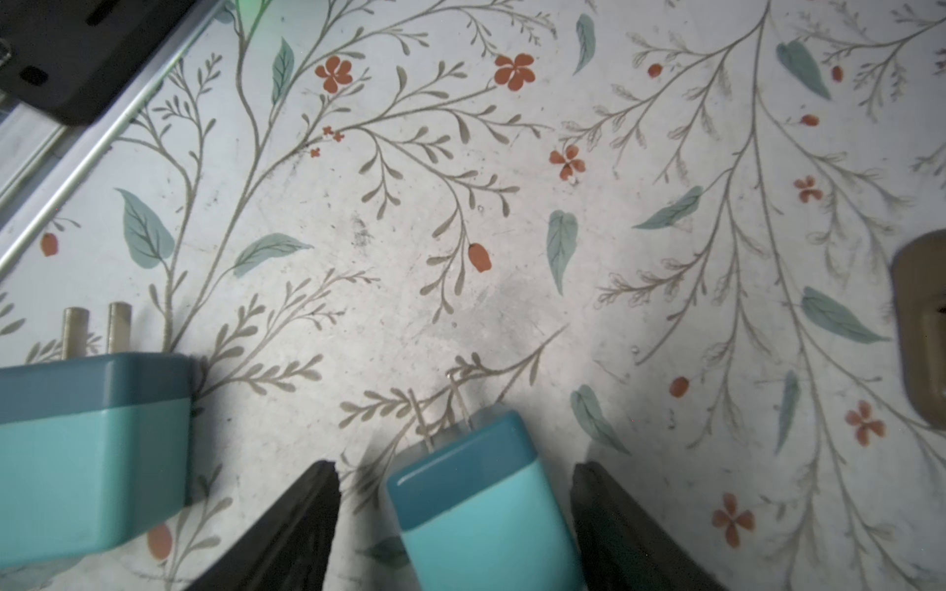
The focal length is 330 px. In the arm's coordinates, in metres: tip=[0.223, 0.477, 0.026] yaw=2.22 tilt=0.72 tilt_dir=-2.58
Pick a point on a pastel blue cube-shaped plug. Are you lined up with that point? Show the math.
Pastel blue cube-shaped plug: pixel (93, 415)
Where the gripper would land if lowered straight down: (463, 480)
Gap right in the image ≈ -0.095 m
Gap up in the image ≈ 0.017 m
Image right, in the arm's axes = (cos(yaw), sin(yaw)) = (cos(2.22), sin(2.22)) = (-0.605, 0.797)
Image up, in the arm's axes = (-sin(yaw), cos(yaw)) = (-0.797, -0.605)
Move = gap right × image right + gap up × image up = -0.095 × (-0.605, 0.797) + 0.017 × (-0.797, -0.605) = (0.044, -0.086) m
New position = tip + move = (0.223, 0.477) + (0.044, -0.086) = (0.267, 0.391) m
Length of the move = √(0.044² + (-0.086)²) = 0.097 m
Lined up (within 0.02 m)? 0.097 ≥ 0.02, so no
